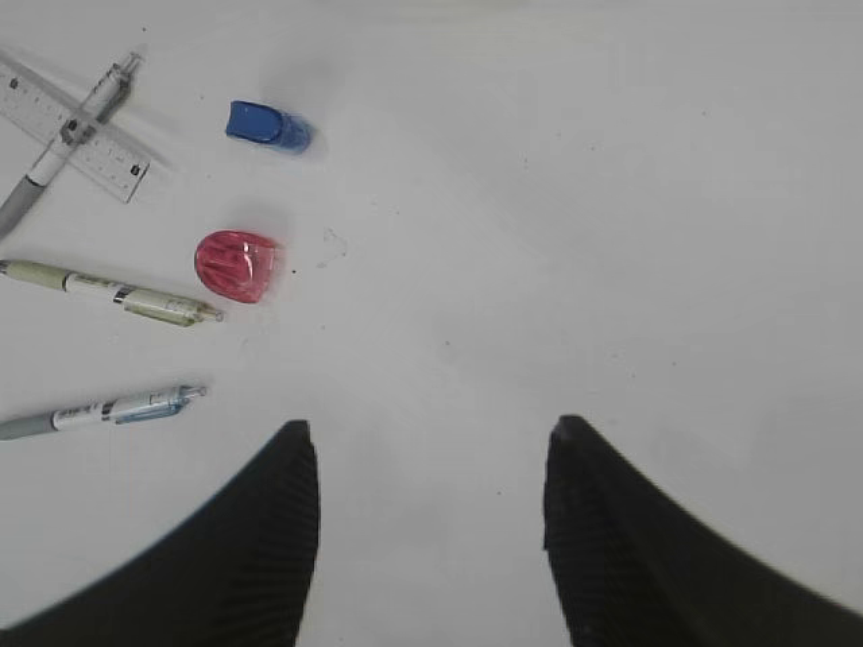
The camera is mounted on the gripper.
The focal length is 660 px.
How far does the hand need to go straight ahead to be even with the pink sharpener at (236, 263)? 24.2 cm
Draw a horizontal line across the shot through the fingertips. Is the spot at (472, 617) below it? yes
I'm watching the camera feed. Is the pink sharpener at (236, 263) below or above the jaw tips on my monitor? above
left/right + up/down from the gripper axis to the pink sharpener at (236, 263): left: 10.1 cm and down: 6.0 cm
